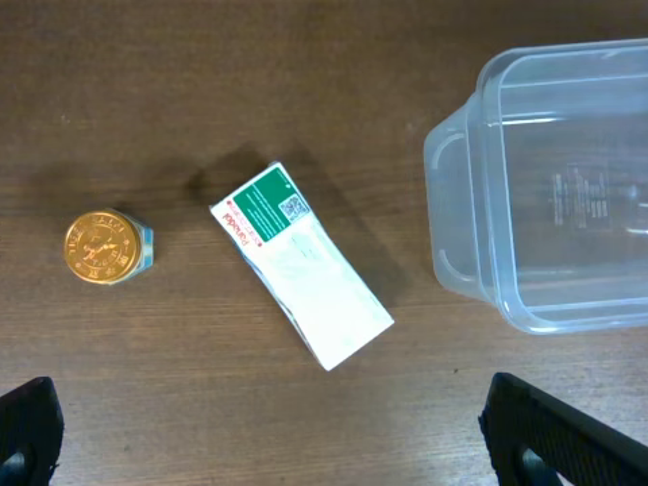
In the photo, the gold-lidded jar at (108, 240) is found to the left of the gripper.
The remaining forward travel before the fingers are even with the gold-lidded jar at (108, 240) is 13.9 cm.
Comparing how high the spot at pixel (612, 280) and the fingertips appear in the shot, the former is higher.
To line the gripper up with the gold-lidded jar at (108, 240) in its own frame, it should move 8.9 cm to the left and 2.9 cm down.
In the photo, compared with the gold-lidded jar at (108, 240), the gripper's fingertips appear lower.
